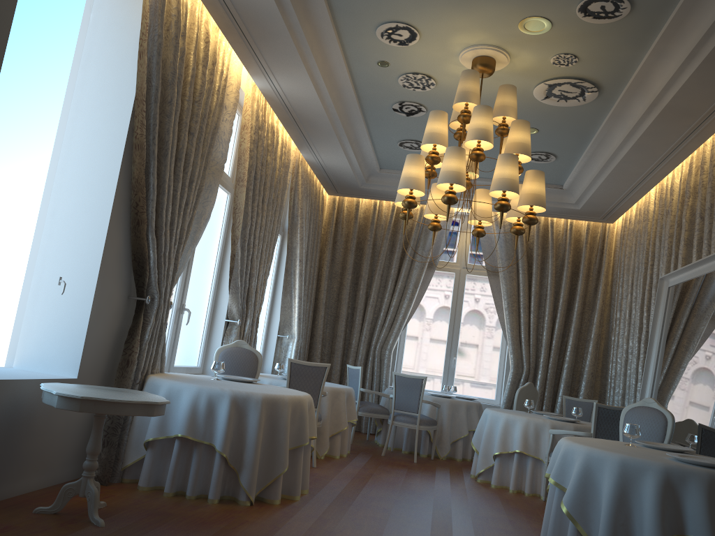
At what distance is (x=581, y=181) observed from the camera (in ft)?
30.0

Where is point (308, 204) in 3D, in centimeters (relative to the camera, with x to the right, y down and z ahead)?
(-78, -100, 976)

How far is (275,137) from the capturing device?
26.8 ft

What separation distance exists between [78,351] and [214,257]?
299cm

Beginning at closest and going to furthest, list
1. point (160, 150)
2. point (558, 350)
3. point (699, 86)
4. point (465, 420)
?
point (160, 150) → point (699, 86) → point (465, 420) → point (558, 350)

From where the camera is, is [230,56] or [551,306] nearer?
[230,56]

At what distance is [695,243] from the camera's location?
22.5 feet

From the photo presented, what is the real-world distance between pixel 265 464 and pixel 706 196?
541cm

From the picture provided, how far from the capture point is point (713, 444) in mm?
5137

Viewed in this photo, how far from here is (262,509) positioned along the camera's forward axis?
463cm

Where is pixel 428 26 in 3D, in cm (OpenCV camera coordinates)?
(66, -224, 575)

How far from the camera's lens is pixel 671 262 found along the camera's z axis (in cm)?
755

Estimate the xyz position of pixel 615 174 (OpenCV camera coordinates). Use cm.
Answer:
(339, -123, 813)

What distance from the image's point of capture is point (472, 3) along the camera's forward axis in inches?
208

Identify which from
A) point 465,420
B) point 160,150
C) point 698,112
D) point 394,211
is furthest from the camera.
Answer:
point 394,211

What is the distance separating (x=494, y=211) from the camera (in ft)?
35.2

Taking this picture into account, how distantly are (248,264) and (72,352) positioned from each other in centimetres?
307

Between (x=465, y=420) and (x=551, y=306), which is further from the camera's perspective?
(x=551, y=306)

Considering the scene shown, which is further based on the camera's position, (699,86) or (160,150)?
(699,86)

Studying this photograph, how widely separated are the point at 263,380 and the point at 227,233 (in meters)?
1.85

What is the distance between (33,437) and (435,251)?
783 centimetres

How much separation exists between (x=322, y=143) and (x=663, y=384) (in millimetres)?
5162

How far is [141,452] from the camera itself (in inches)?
192
